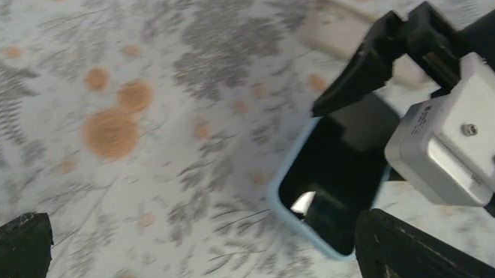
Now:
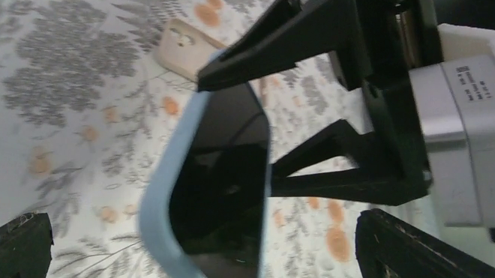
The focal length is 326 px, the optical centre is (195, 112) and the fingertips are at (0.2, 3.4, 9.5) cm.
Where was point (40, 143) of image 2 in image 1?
[200, 113]
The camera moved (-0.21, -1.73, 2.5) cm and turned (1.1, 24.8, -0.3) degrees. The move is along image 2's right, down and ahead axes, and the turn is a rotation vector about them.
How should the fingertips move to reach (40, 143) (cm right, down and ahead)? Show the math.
In image 1: (200, 113)
Lens distortion: small
Without the rotation = (200, 113) rotated by (-1.1, -24.8, 0.3) degrees = (50, 119)
Parallax in y = 119 − 143 = -24 px
Pixels from centre = 119 − 112 = 7 px
Depth = (focal length × move down − pixels from centre × move ahead) / parallax = (326 × (-1.73) − 7 × 2.5) / (-24) = (-563.98 − 17.5) / (-24) = -581.48 / (-24) = 24.2 cm
Right of the camera = (x − centre x) × depth / focal length = (40 − 195) × 24.2 / 326 = -11.5 cm
Down from the camera = (y − centre y) × depth / focal length = (143 − 112) × 24.2 / 326 = 2.3 cm
Offset = (right, down, depth) − fingertips = (-11.5, 2.3, 24.2) − (0.2, 3.4, 9.5) = (-11.7, -1.1, 14.7) cm
Between the fingers? no
